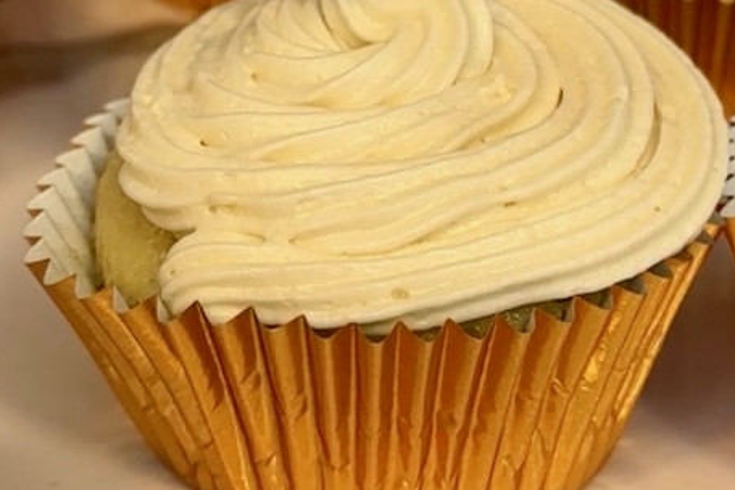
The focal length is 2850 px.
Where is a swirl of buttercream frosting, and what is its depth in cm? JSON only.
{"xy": [415, 149], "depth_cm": 28.5}
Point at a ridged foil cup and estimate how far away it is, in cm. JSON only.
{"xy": [358, 392], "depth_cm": 27.9}
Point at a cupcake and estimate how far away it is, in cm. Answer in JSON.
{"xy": [389, 247], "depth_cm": 27.7}
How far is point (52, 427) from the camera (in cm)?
30.2
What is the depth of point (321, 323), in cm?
27.4
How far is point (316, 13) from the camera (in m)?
0.299
